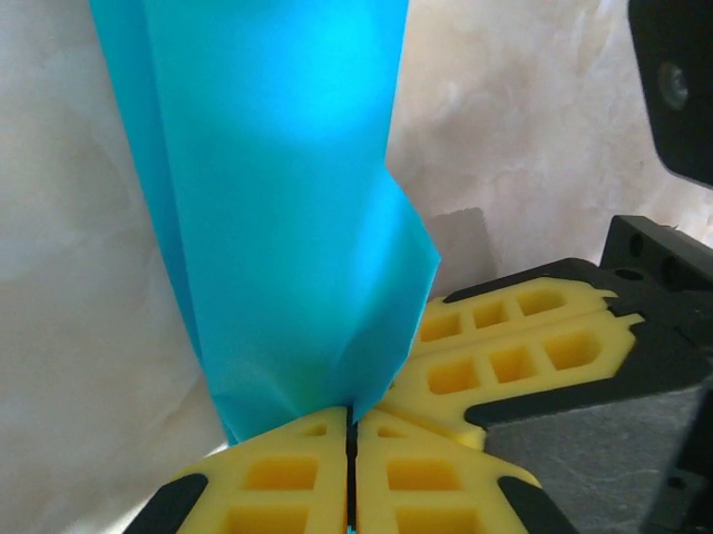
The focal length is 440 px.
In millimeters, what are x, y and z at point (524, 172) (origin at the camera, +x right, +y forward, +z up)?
(57, 143, 32)

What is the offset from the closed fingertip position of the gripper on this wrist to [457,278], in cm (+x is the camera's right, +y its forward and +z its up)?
(3.2, 3.9, 3.2)

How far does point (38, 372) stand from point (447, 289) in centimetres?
10.1

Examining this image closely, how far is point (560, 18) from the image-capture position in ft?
0.466

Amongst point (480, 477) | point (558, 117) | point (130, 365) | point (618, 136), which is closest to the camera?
point (480, 477)

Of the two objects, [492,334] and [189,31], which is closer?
[189,31]

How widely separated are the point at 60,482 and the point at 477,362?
8.3 centimetres

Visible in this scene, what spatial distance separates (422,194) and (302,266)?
0.048 meters

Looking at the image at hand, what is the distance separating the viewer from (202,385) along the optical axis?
0.305ft

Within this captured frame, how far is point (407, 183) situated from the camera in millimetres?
116

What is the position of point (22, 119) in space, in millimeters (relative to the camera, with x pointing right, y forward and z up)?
(-52, 69, 24)

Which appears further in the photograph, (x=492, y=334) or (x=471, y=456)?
(x=492, y=334)

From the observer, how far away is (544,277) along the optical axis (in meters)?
0.109

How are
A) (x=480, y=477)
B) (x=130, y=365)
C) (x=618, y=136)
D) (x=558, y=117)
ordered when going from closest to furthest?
(x=480, y=477) → (x=130, y=365) → (x=558, y=117) → (x=618, y=136)

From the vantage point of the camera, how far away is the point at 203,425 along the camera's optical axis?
0.310 feet

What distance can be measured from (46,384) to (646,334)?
0.357 ft

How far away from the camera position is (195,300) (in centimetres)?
8.6

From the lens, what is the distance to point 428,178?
120 mm

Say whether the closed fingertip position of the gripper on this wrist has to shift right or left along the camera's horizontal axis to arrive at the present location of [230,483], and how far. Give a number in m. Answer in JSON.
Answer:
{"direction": "left", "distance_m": 0.018}

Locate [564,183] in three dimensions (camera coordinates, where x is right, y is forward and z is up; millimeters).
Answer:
(77, 157, 32)

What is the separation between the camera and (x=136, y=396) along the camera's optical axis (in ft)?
0.281

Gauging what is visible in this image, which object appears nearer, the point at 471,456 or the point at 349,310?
the point at 471,456

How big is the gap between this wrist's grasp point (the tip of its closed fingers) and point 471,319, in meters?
0.038

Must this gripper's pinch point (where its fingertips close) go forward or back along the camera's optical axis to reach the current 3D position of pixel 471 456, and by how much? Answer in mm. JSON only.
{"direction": "back", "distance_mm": 24}

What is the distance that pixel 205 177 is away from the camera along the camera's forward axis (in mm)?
79

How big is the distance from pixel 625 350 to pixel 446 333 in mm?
41

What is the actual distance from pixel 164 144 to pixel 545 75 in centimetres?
12.3
